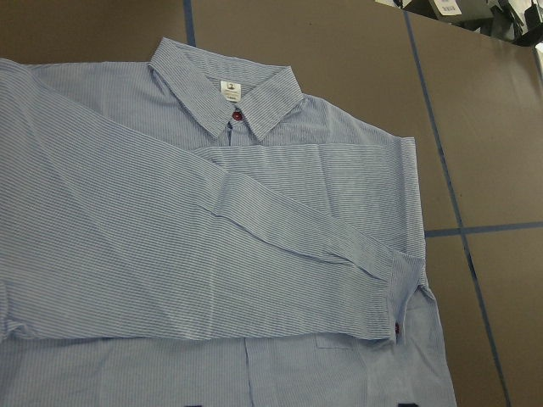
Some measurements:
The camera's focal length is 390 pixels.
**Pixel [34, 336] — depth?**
31.8cm

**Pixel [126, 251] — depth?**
37.0cm

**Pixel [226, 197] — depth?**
43.2cm

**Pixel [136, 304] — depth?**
36.0cm

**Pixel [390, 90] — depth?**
62.2cm

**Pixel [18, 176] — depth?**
34.4cm

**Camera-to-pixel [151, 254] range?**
37.7cm

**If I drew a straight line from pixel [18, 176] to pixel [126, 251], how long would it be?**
11.3cm

